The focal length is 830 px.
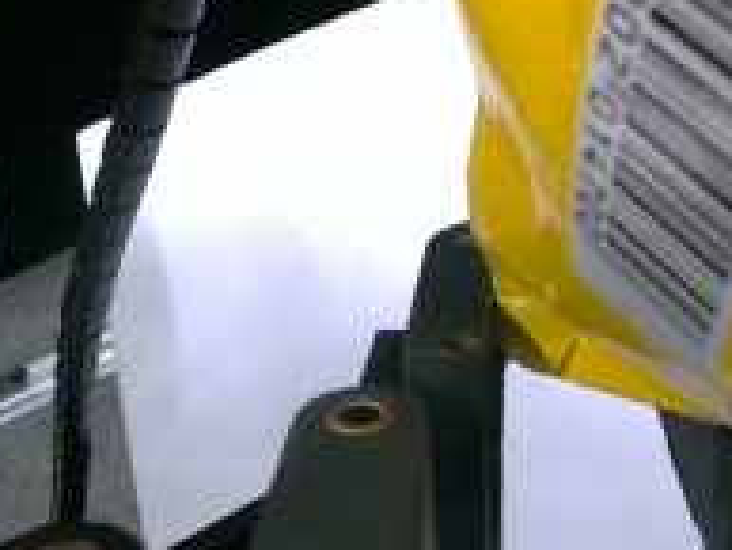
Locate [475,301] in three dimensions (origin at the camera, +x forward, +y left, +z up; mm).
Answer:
(91, -12, -3)

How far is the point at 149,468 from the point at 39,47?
2.971 feet

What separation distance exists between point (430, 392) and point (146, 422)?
0.743 ft

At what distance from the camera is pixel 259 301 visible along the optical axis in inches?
12.36

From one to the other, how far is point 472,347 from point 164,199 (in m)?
0.311

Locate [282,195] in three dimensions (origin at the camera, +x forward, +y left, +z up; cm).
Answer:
(35.2, 3.2, 3.3)

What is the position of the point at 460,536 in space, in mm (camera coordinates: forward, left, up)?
(85, -10, -27)

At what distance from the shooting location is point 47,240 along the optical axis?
1295 millimetres

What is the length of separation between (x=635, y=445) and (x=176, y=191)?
0.235m

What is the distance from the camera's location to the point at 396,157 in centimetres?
34.4

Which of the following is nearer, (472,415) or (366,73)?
(472,415)

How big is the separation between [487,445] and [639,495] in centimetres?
14.8

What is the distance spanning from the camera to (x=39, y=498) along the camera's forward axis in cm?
115.4

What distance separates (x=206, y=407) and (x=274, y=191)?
10.5 centimetres

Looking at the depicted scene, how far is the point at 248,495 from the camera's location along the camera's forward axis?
0.258 meters

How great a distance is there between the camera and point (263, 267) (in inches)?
12.83

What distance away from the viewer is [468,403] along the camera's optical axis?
0.082 m

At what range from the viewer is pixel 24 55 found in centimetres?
106.4

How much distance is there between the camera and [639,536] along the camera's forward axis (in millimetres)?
205
